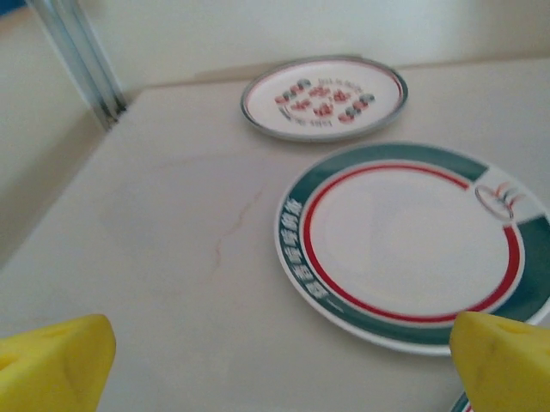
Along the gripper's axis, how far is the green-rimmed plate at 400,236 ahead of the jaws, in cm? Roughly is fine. About 14 cm along the axis.
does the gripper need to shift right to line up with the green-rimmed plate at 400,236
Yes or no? yes
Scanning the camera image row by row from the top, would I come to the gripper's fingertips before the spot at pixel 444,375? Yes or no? Yes.
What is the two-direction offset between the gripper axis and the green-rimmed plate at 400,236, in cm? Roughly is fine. It's 8 cm to the right and 5 cm down in the gripper's frame.
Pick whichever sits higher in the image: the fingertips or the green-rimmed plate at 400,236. In the image, the green-rimmed plate at 400,236 appears higher than the fingertips.
